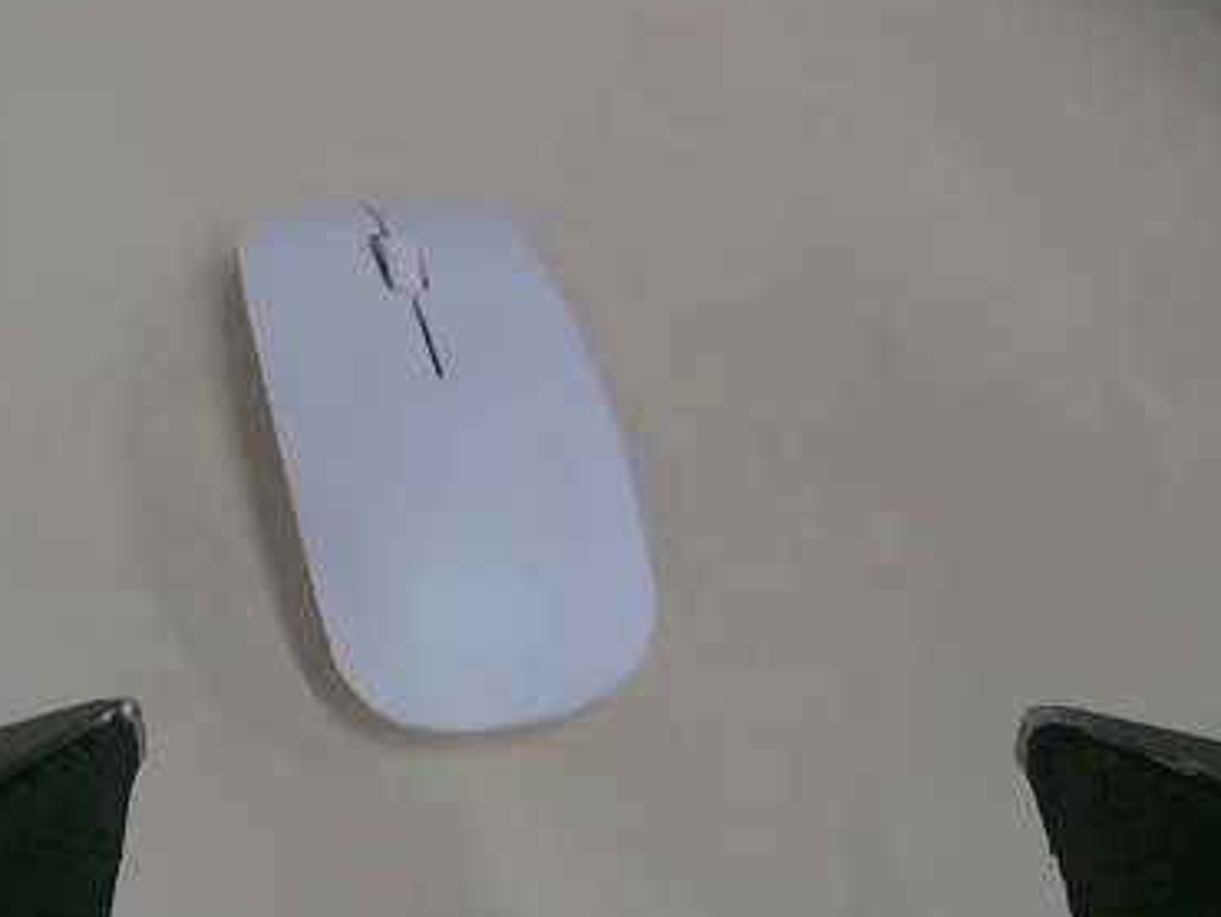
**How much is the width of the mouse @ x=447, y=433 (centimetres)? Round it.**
Approx. 6 centimetres

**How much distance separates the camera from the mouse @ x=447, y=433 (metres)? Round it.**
Approx. 0.22 metres

